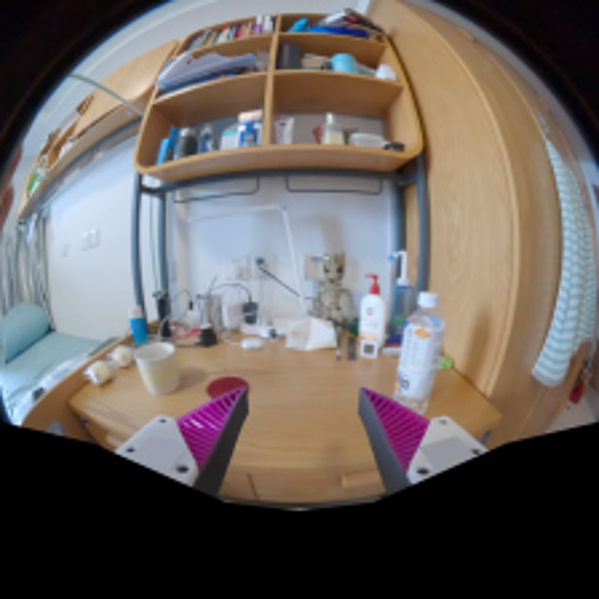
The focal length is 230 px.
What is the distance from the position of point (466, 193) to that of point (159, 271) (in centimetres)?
100.9

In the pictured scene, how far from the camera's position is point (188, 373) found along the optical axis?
0.470 m

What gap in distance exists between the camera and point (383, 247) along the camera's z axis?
2.538 ft

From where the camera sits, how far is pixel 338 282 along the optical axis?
0.655m

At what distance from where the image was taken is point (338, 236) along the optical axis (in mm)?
767

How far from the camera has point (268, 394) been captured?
1.346ft

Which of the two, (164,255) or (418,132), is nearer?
(418,132)

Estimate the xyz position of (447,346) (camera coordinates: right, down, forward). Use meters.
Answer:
(0.366, 0.120, 0.489)

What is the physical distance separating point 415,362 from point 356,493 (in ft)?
0.689

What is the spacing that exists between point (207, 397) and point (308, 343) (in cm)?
29.9

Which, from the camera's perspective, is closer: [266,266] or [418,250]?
[418,250]

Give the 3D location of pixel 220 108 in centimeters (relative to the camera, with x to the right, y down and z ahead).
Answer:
(-26.8, -63.4, 54.2)

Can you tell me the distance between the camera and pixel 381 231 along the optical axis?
2.498 feet

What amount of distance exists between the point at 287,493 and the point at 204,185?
0.892 m

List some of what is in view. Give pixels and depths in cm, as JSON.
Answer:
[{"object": "wooden desk", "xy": [300, 407], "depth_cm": 37.0}]

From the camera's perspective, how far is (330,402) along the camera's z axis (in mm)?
382

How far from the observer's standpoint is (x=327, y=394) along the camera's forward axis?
0.406 m
